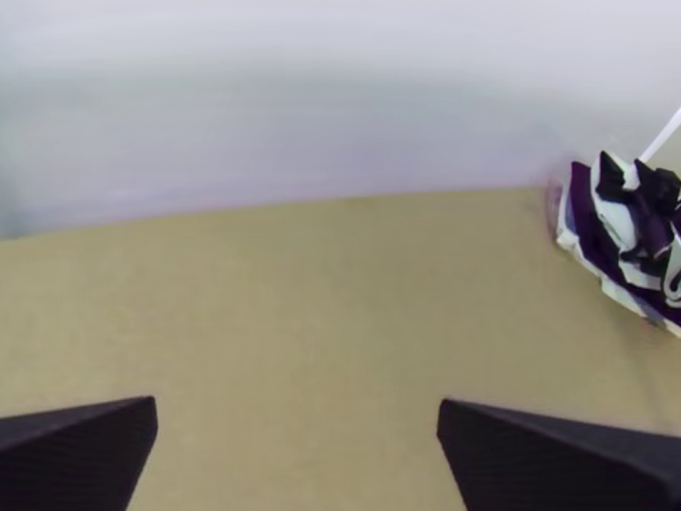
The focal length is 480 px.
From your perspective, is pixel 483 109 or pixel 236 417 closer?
pixel 236 417

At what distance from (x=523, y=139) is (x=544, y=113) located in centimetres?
6.7

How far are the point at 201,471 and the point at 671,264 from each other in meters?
0.669

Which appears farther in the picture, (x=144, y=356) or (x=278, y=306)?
(x=278, y=306)

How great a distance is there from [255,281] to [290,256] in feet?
0.182

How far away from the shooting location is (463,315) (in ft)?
1.923

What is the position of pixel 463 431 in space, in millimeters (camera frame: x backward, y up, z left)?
(-96, -37, -27)

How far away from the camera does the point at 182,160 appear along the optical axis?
23.19 inches

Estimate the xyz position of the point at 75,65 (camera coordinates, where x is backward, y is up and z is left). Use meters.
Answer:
(-0.414, 0.203, 0.268)

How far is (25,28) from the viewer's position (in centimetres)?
34.9

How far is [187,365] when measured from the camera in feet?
1.470

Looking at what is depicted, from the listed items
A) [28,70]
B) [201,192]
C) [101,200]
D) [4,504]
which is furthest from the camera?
[201,192]

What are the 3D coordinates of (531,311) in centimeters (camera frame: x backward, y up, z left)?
(-62.7, -7.4, -26.8)

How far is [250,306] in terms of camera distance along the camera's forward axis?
1.662 ft

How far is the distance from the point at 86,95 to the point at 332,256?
343mm

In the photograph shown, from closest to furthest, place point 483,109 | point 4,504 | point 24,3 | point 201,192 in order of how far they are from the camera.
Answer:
point 4,504, point 24,3, point 201,192, point 483,109

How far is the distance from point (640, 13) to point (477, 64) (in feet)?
1.116

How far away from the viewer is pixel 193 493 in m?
0.380

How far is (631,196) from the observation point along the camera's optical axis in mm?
624

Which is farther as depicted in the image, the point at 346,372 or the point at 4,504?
the point at 346,372

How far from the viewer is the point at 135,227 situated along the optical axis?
0.520 meters

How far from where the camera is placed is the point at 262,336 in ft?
1.610

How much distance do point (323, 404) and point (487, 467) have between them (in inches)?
15.79
